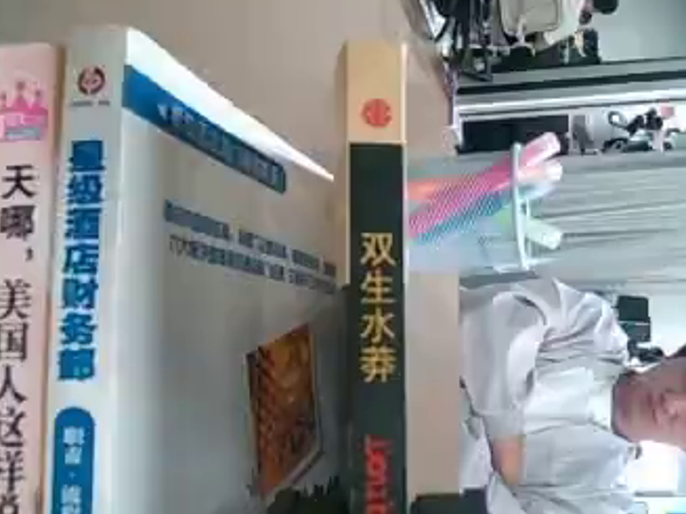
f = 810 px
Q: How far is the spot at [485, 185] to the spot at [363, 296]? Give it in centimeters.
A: The actual distance between the spot at [485, 185] and the spot at [363, 296] is close to 41.5 cm.
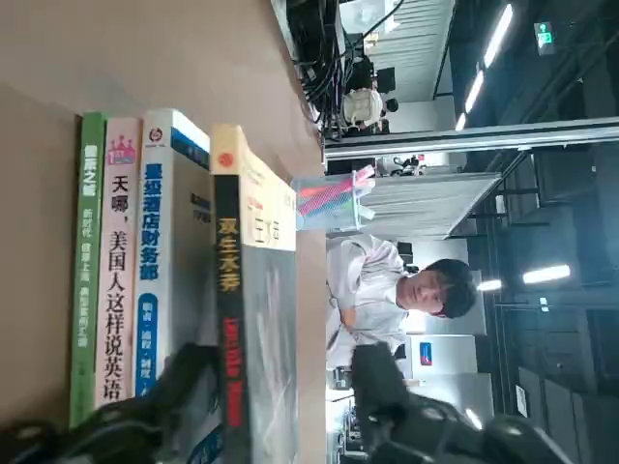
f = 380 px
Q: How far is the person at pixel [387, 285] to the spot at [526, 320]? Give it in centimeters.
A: The actual distance between the person at pixel [387, 285] and the spot at [526, 320] is close to 541.2 cm.
